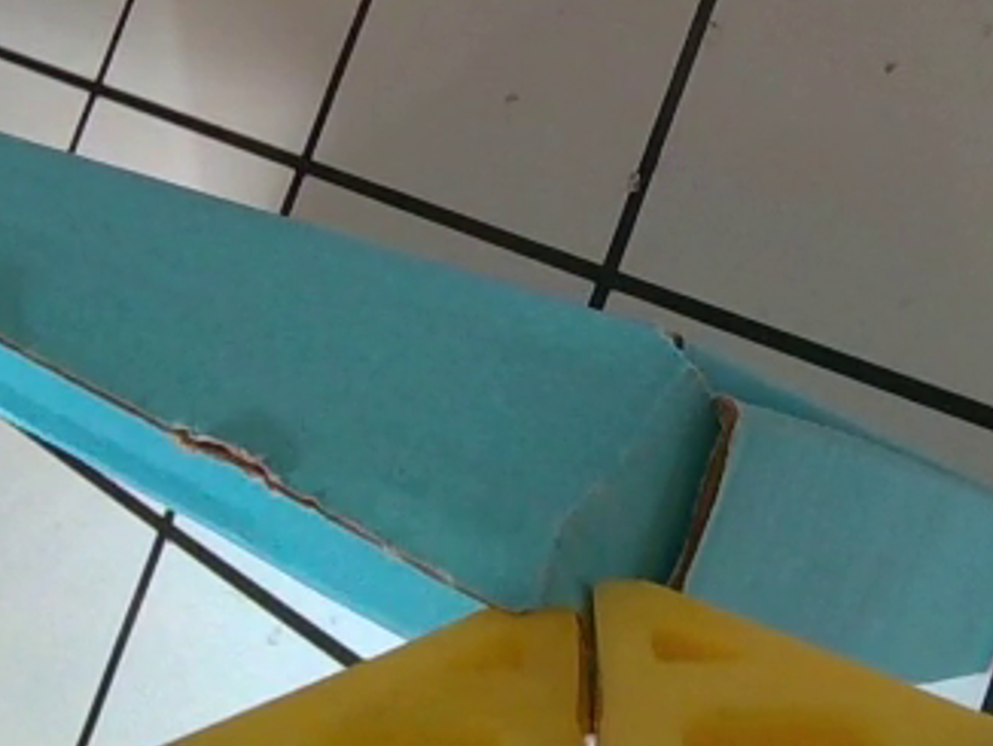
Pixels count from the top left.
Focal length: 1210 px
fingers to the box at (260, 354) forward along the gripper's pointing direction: 3.3 cm
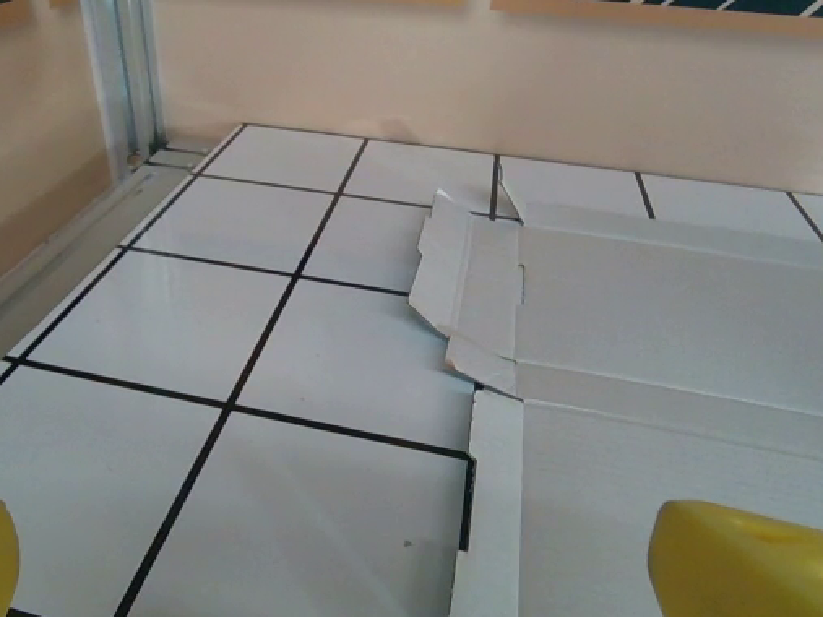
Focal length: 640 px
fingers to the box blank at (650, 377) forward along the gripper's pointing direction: 17.2 cm
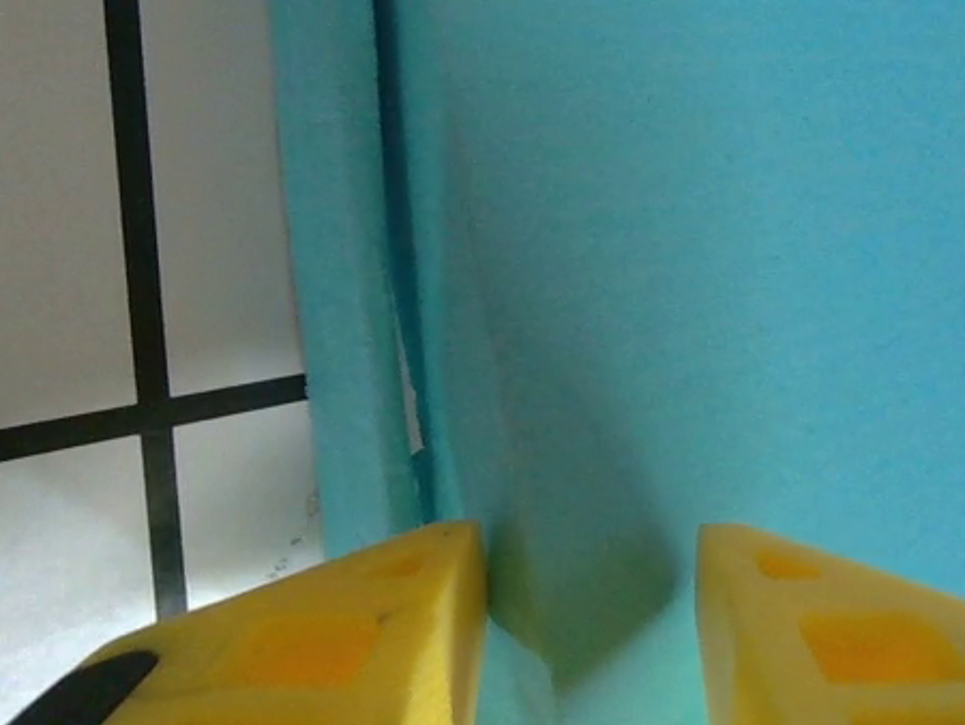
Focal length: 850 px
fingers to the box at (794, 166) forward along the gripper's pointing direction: 5.1 cm
